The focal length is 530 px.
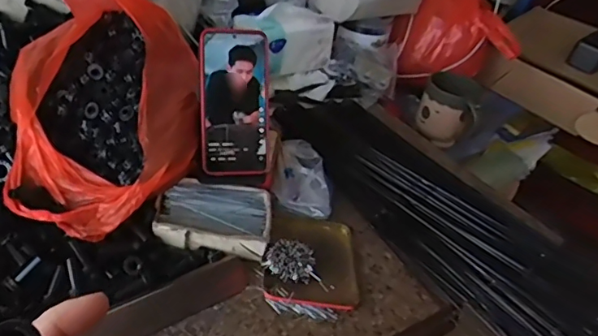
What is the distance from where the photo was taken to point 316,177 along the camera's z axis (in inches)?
26.30

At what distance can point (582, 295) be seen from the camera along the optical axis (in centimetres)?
56.3

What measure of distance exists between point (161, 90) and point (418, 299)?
365 mm

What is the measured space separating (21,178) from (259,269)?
27.2cm

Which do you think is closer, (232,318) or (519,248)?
(232,318)

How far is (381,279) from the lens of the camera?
60.9cm

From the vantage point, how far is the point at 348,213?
26.44 inches

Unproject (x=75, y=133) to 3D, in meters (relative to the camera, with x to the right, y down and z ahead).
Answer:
(-0.248, -0.038, 0.556)

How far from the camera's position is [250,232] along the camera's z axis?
1.934ft

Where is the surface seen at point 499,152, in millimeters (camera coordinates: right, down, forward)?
(420, -34, 1193)

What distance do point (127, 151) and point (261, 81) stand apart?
172 mm

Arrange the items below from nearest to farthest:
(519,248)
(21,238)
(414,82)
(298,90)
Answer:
(21,238) → (519,248) → (298,90) → (414,82)

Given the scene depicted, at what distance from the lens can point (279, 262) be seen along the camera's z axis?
0.57m

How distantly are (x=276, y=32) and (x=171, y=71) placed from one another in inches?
10.71

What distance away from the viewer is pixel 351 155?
699mm

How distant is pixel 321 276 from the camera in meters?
0.59

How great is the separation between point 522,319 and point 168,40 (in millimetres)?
493

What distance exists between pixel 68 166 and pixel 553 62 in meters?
0.89

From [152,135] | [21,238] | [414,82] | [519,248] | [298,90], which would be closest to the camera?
[21,238]

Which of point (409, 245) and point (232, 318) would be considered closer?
point (232, 318)

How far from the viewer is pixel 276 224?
2.064ft

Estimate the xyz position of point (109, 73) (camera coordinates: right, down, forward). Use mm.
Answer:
(-222, -111, 591)

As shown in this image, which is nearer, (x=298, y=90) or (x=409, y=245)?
(x=409, y=245)
